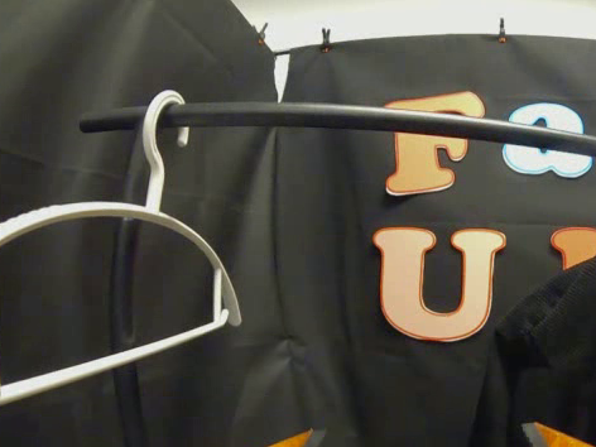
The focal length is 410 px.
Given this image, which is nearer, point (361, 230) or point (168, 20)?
point (168, 20)

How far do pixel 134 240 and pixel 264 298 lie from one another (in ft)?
2.881

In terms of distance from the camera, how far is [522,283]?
894mm

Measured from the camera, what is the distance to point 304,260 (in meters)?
1.181

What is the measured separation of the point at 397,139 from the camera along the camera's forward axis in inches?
45.91

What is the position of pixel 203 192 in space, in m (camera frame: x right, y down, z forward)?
(-0.223, -0.082, 0.927)

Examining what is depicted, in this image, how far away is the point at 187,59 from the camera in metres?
0.851

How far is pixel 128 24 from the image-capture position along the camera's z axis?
2.067 feet

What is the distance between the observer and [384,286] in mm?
1071

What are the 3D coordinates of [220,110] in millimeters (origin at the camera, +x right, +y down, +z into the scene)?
(-62, -94, 288)

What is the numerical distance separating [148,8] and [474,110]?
942 mm

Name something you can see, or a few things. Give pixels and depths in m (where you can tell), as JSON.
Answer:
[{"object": "black rail", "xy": [427, 125], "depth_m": 0.274}, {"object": "black jacket", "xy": [577, 385], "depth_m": 0.260}, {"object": "empty white hanger", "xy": [61, 308]}]

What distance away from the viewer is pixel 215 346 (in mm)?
890

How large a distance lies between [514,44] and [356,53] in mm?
551

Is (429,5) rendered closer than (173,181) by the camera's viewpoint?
No

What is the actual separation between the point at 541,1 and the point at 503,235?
1.078 metres

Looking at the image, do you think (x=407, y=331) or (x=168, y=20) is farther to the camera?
(x=407, y=331)

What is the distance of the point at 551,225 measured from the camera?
89.0 centimetres
